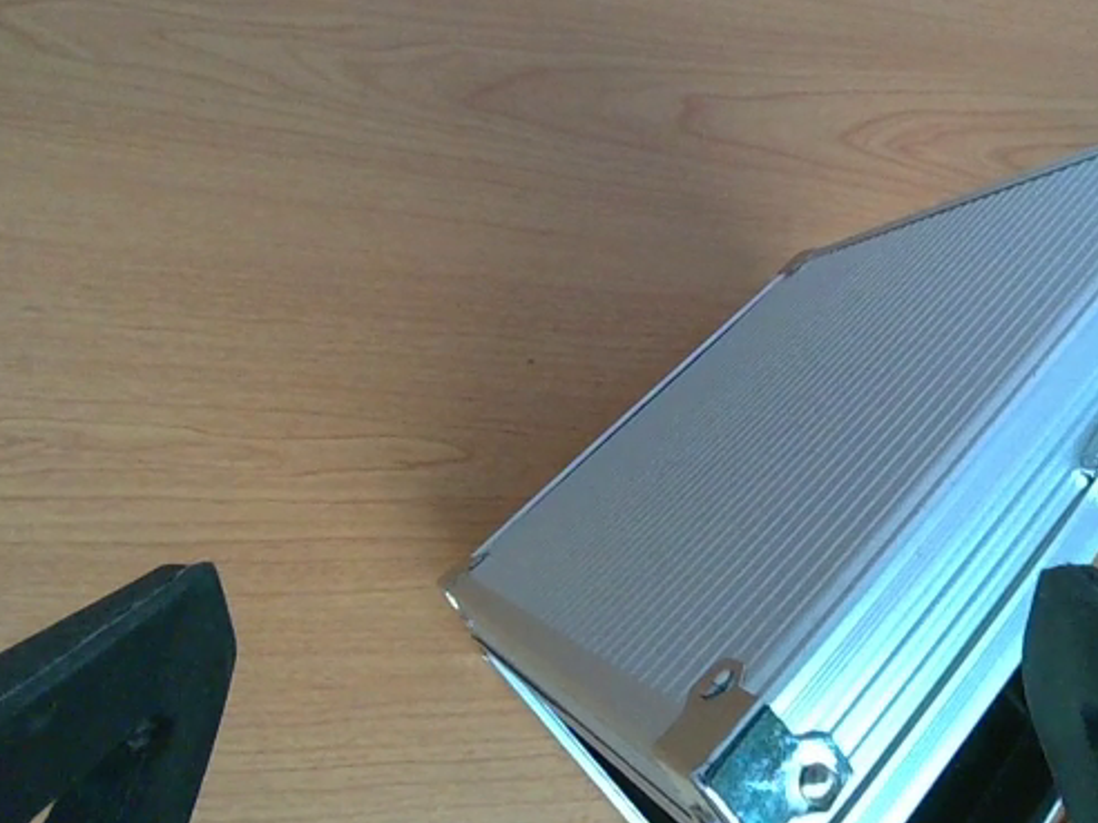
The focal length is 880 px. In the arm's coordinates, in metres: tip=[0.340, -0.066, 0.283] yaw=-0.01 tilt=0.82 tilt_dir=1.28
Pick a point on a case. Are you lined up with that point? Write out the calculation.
Case: pixel (759, 601)
Spot straight below the gripper: (433, 614)
Error right in the picture ~ 0.037 m
Error up in the picture ~ 0.002 m
Picture right, in the arm's axes = (cos(yaw), sin(yaw)) = (cos(-0.01), sin(-0.01)) = (1.000, -0.010)
Picture up, in the arm's axes = (-sin(yaw), cos(yaw)) = (0.010, 1.000)
Move = error right * picture right + error up * picture up = 0.037 * (1.000, -0.010) + 0.002 * (0.010, 1.000) = (0.037, 0.002) m
New position = tip + move = (0.340, -0.066) + (0.037, 0.002) = (0.377, -0.064) m
Length of the move = sqrt(0.037**2 + 0.002**2) = 0.037 m
Lined up (within 0.02 m)? 0.037 >= 0.02, so no
